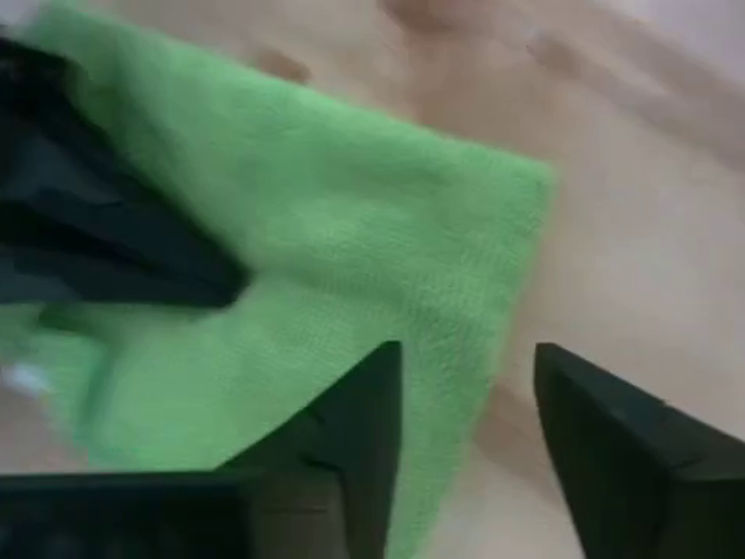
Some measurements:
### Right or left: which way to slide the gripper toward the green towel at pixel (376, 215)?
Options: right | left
left

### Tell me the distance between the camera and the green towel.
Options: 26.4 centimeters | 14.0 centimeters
14.0 centimeters

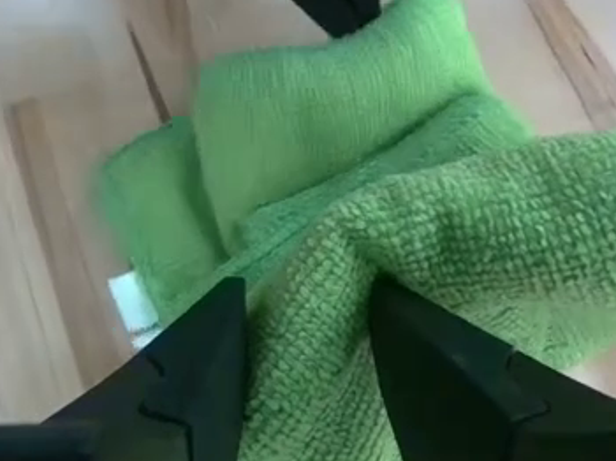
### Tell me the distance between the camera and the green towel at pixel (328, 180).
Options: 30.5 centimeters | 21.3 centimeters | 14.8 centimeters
14.8 centimeters

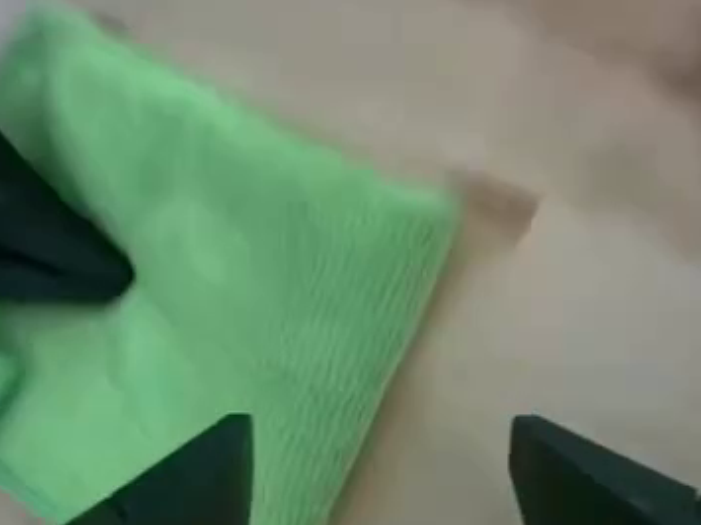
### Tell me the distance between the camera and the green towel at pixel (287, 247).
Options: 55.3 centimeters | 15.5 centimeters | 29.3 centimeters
15.5 centimeters

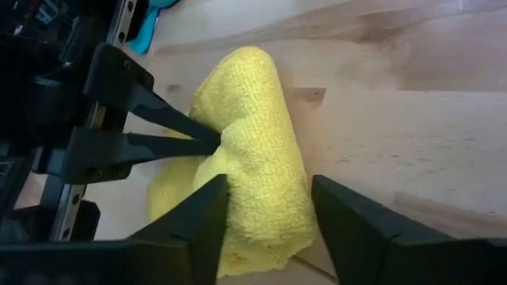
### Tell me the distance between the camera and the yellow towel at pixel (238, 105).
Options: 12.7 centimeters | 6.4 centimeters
12.7 centimeters

